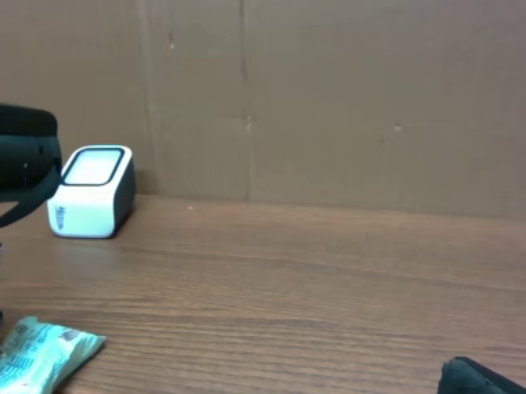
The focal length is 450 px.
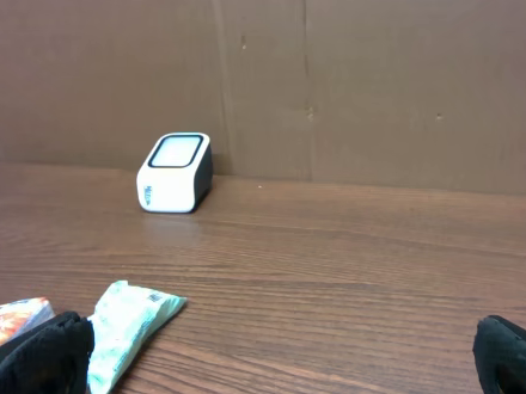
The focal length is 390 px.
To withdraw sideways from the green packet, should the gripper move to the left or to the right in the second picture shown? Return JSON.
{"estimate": "right"}
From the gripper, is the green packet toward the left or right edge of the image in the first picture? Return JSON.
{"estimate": "left"}
